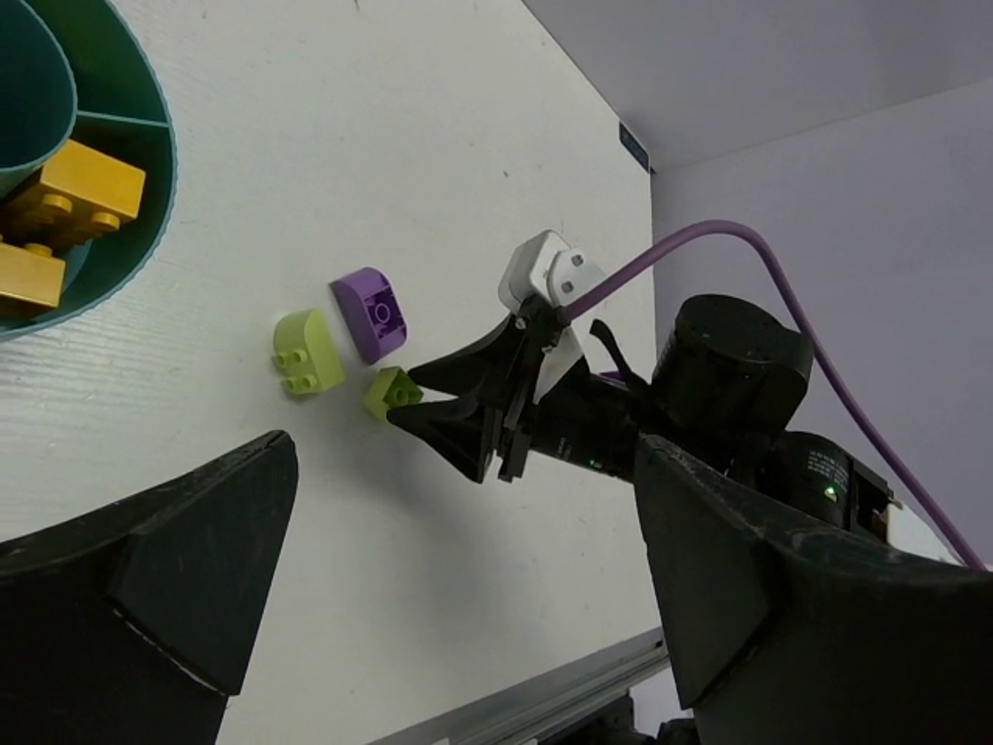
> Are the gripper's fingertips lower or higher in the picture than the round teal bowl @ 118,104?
Lower.
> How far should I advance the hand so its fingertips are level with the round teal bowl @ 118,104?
15.0 centimetres.
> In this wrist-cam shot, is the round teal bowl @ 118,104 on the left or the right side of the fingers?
Left.
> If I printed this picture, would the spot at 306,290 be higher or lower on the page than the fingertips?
Higher.
